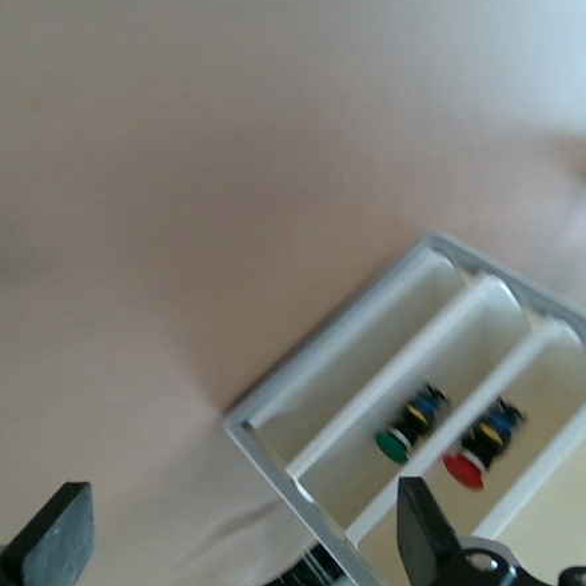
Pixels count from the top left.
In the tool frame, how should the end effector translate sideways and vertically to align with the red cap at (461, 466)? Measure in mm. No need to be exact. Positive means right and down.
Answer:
(167, 111)
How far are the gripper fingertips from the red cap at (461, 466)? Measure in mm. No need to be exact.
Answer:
340
